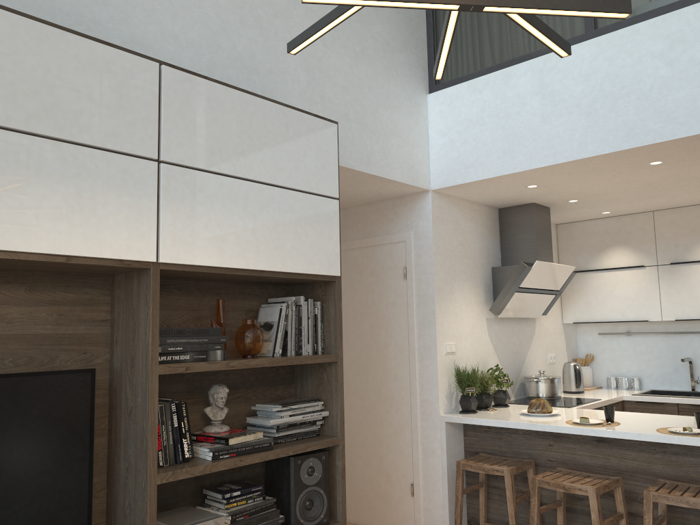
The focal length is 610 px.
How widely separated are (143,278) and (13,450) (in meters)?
0.71

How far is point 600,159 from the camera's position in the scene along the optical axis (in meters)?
3.59

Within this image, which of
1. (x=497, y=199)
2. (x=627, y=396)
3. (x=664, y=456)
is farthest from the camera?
(x=627, y=396)

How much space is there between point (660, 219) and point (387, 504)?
3.28 meters

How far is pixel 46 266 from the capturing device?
212 centimetres

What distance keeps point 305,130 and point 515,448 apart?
248cm

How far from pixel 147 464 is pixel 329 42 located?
8.43 ft

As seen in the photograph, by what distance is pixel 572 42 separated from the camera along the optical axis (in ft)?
12.0

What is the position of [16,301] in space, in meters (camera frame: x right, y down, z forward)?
(-1.21, 0.14, 2.20)

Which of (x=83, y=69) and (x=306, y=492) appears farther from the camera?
(x=306, y=492)

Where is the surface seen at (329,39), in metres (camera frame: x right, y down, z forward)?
(-0.12, -1.33, 3.62)

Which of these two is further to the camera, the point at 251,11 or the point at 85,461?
the point at 251,11

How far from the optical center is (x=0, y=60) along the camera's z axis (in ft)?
6.30

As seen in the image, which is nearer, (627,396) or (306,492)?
(306,492)

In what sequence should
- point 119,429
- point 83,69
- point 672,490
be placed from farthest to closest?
point 672,490 > point 119,429 > point 83,69

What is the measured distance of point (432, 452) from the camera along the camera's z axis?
4.11 meters

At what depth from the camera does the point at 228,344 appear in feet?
9.39

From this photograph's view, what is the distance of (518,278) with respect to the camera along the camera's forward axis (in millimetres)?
4484

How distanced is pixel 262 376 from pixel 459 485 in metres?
1.60

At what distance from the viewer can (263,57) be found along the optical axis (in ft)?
10.6

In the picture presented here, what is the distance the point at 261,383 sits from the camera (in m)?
2.99

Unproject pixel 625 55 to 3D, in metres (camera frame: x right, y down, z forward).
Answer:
(1.56, -1.17, 3.43)

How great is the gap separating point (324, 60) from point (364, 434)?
2663 mm
